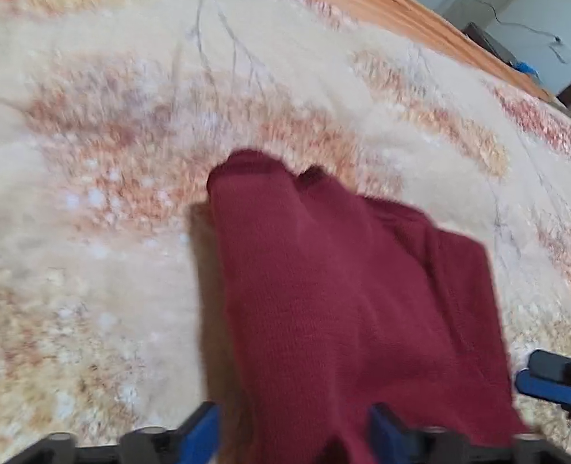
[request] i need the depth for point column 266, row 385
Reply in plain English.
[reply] 0.156 m from the camera.
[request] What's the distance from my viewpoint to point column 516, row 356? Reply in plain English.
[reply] Approximately 0.312 m.
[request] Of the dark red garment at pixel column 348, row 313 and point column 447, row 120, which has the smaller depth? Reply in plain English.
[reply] It looks like the dark red garment at pixel column 348, row 313 is nearer.
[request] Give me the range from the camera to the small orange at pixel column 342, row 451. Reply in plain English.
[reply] I can't answer that: there isn't a small orange in the photo.
